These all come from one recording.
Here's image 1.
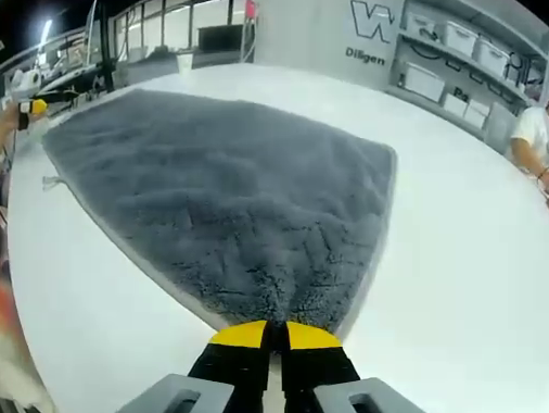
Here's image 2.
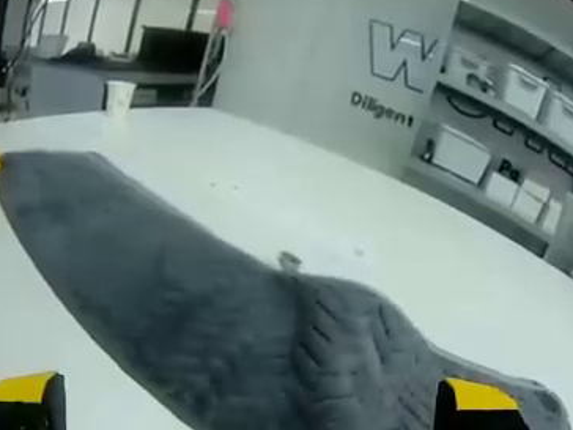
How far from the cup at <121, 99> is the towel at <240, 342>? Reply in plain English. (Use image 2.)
Somewhere around 0.702 m.
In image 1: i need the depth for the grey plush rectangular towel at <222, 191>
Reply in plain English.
Roughly 0.199 m from the viewpoint.
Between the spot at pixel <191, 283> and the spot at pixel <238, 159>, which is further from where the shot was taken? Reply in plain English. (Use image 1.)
The spot at pixel <238, 159>, by depth.
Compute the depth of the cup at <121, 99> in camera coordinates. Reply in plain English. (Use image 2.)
It's roughly 0.696 m from the lens.
